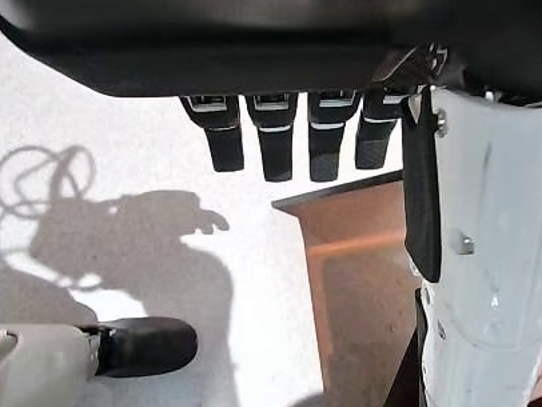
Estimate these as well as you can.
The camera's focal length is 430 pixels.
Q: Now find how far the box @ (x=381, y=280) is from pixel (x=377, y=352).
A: Estimated: 0.098 meters.
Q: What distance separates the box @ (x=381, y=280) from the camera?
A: The box @ (x=381, y=280) sits about 0.609 meters away.
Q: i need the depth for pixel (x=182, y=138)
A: 0.592 meters.
